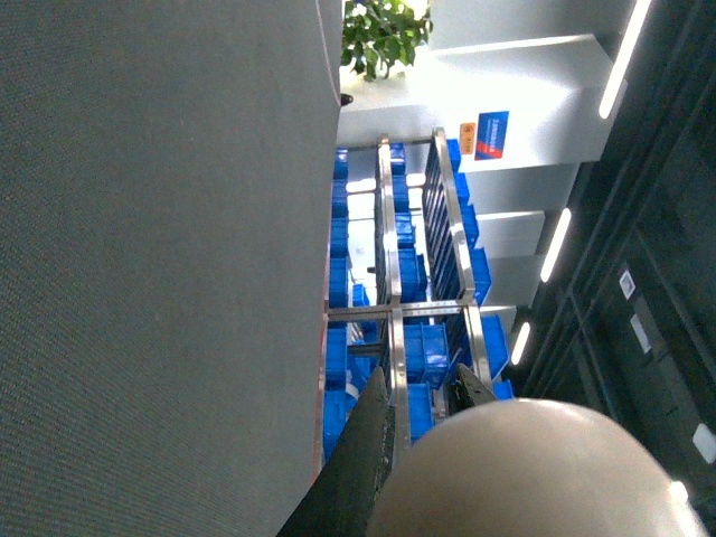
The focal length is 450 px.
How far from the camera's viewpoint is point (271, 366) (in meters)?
0.501

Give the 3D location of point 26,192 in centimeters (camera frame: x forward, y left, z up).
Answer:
(18.5, 14.1, 3.6)

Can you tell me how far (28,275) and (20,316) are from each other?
1.7 centimetres

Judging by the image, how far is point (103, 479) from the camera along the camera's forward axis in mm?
218

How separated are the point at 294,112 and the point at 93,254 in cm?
56.4

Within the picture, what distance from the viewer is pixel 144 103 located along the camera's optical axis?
282 mm

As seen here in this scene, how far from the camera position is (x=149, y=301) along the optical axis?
270 mm

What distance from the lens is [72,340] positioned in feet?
0.674

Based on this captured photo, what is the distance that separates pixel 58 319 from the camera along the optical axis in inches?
7.80

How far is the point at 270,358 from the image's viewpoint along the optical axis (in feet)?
1.637

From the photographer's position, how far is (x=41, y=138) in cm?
19.5

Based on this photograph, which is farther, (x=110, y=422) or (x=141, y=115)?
(x=141, y=115)

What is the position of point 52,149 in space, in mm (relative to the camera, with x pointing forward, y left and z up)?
(201, 142, 58)

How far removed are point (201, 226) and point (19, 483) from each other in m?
0.214

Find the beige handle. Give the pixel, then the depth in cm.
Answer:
(526, 470), 6.9 cm

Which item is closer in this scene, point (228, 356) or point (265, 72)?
point (228, 356)

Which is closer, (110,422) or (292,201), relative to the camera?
(110,422)

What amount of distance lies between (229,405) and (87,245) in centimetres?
20.1
